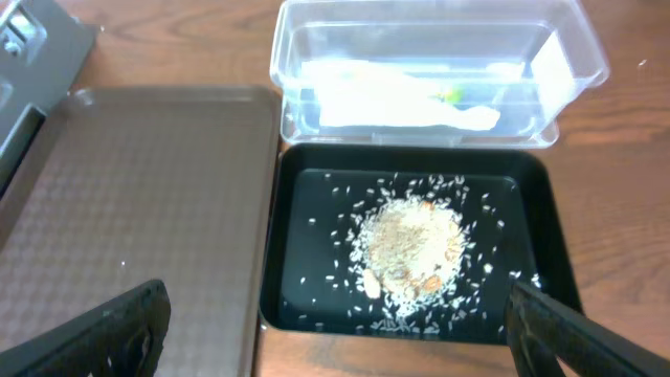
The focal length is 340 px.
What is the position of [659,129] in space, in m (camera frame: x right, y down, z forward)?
(0.392, -0.069, 0.403)

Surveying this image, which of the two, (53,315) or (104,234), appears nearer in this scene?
(53,315)

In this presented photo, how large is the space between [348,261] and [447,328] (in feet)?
0.360

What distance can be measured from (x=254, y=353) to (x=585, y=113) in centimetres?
46.9

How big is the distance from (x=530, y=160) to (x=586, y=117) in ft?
0.475

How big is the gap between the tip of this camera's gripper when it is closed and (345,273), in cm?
24.6

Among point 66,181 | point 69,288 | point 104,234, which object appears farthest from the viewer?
point 66,181

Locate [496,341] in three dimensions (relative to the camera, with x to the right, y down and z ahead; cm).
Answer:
(14.8, 13.9, 30.3)

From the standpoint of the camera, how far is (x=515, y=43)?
41.6cm

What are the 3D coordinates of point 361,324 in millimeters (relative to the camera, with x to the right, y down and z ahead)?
(28, 127, 314)

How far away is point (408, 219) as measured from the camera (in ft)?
1.151

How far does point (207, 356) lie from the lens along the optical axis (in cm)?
30.5

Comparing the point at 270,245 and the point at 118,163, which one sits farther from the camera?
the point at 118,163

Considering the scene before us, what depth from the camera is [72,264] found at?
349 millimetres

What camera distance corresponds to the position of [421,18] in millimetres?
392

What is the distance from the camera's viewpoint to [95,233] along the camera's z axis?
36.4cm

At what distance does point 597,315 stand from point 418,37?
0.349 meters

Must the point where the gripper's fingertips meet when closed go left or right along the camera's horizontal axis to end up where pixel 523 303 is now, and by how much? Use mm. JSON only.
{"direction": "right", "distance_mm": 49}

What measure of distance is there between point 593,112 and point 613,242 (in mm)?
172

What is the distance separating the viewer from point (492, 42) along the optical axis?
419 mm

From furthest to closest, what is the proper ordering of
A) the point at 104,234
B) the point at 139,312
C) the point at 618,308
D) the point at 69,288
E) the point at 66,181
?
the point at 66,181, the point at 104,234, the point at 69,288, the point at 618,308, the point at 139,312

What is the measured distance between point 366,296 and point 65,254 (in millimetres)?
317

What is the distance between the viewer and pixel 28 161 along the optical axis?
0.403 metres

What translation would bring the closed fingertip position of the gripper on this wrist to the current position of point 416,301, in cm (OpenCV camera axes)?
(8.0, 7.3, 22.6)

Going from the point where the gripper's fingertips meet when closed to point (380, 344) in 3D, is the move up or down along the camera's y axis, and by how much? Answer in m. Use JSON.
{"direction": "down", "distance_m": 0.108}

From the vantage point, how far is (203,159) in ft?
1.324

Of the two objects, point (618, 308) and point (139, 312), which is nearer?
point (139, 312)
